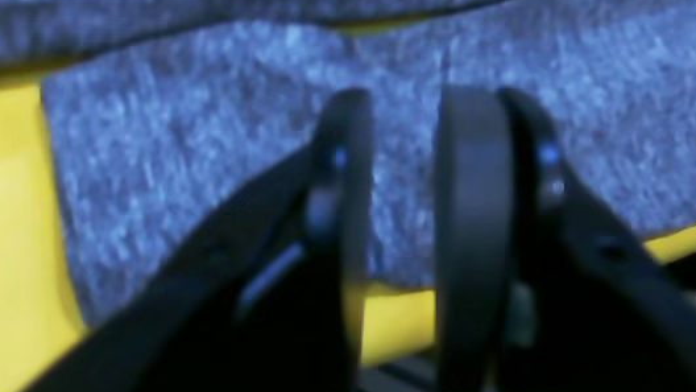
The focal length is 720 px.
Checking: how far is pixel (36, 318) from pixel (691, 42)?
A: 17 cm B: 37 cm C: 4 cm D: 8 cm
Answer: A
What depth would a depth sensor at the camera report for pixel (423, 334)?
A: 17 cm B: 12 cm
Answer: A
I'd like the distance from the camera to pixel (556, 206).
A: 9 cm B: 5 cm
Answer: A
depth from camera for pixel (36, 318)
A: 8 cm B: 14 cm
Answer: B
